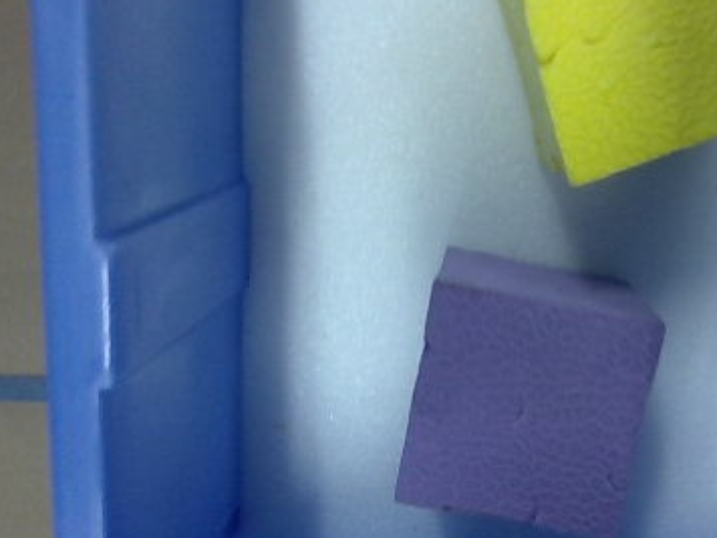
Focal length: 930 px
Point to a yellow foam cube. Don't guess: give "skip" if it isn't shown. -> (657, 23)
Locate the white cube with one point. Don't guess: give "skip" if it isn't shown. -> skip
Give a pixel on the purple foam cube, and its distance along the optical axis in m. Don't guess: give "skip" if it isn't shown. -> (526, 422), 0.233 metres
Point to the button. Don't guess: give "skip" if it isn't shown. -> skip
